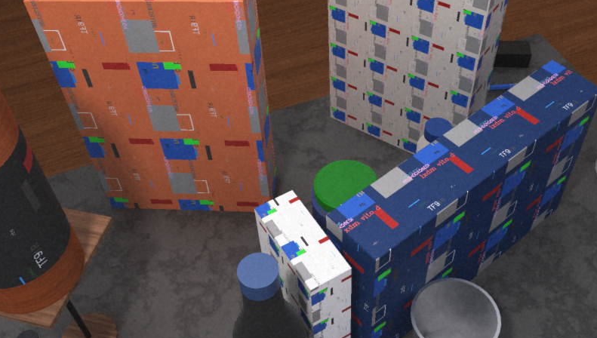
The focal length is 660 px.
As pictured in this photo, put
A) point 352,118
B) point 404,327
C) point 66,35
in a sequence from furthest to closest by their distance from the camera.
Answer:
point 352,118
point 404,327
point 66,35

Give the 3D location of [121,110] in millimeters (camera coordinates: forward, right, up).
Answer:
(680, -183, 61)

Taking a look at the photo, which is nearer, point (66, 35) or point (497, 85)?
point (66, 35)

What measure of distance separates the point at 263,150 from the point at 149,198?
17.0cm

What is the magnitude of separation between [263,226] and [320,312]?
0.291 ft

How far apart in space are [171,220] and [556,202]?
45.3 cm

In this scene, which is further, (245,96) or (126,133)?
(126,133)

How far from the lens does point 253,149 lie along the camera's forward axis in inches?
27.93

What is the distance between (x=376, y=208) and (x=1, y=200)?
0.29m

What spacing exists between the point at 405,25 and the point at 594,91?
0.668 ft

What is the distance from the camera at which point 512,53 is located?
0.93 metres

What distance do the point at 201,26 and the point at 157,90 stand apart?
98 mm

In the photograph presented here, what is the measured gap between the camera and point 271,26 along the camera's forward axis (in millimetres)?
2546

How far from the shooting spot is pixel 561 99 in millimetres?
625

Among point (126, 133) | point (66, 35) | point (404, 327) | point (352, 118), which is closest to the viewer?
point (66, 35)

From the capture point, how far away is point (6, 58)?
8.202 ft

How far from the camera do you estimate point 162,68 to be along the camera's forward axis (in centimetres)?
63.2

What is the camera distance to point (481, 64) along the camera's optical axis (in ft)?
2.29

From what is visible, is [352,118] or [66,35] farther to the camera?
[352,118]

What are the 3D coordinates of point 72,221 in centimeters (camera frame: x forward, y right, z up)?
(60.4, -20.7, -4.8)

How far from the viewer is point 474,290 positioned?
2.050 feet

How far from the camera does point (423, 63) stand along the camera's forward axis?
2.396ft

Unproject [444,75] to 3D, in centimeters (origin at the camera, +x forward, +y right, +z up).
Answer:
(72.3, 16.2, 10.3)
